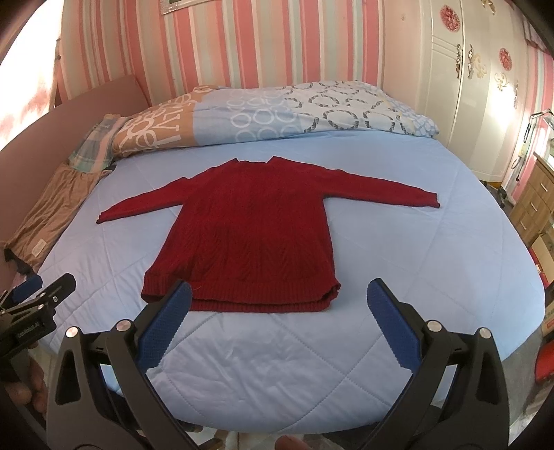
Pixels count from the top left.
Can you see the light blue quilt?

Yes

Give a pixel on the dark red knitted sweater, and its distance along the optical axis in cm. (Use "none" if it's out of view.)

[249, 227], 50.8 cm

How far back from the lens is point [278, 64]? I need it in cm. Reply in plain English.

Seen from the camera, point [278, 64] lies at a depth of 142.4 cm.

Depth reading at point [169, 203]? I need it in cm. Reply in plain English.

The depth of point [169, 203] is 61.8 cm.

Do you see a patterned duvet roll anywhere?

Yes

